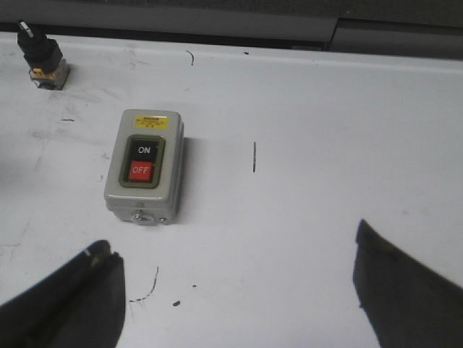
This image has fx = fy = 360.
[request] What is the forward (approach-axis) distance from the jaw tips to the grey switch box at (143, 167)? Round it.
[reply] 19cm
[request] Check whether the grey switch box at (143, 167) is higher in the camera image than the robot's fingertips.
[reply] yes
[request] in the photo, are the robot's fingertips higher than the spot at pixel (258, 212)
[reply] no
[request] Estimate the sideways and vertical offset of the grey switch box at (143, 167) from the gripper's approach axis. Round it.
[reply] 8cm to the left, then 4cm down
